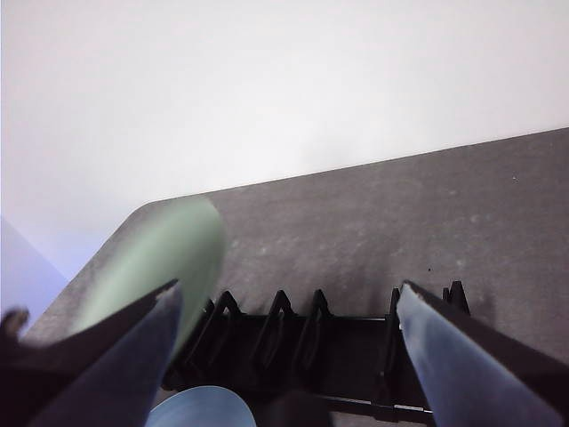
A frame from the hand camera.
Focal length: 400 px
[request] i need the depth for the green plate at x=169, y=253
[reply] 0.408 meters
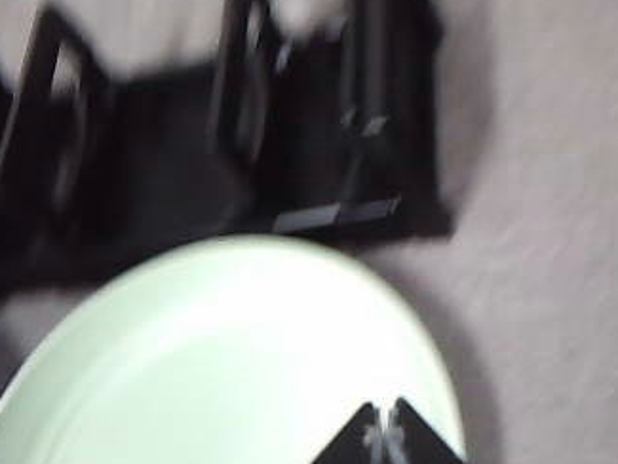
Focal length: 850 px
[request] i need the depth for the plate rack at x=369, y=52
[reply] 0.304 meters
